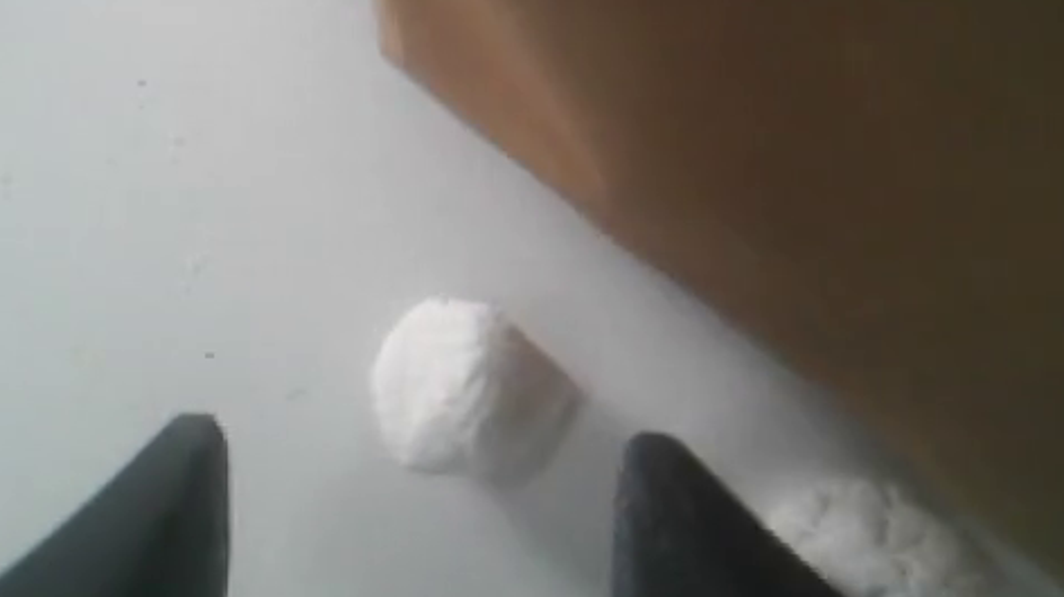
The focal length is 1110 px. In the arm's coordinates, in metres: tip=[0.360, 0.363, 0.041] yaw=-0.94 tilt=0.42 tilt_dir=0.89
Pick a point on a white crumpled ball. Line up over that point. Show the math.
White crumpled ball: pixel (474, 384)
Where the gripper would land: (432, 480)
Error right in the image ~ 0.005 m
Error up in the image ~ 0.012 m
Image right, in the arm's axes = (cos(yaw), sin(yaw)) = (cos(-0.94), sin(-0.94)) = (0.590, -0.808)
Image up, in the arm's axes = (-sin(yaw), cos(yaw)) = (0.808, 0.590)
Move = error right * image right + error up * image up = 0.005 * (0.590, -0.808) + 0.012 * (0.808, 0.590) = (0.013, 0.003) m
Goal = tip + move = (0.360, 0.363) + (0.013, 0.003) = (0.373, 0.366) m
Distance to move = sqrt(0.013**2 + 0.003**2) = 0.013 m
Lined up before the move (within 0.02 m)? 0.013 < 0.02, so yes
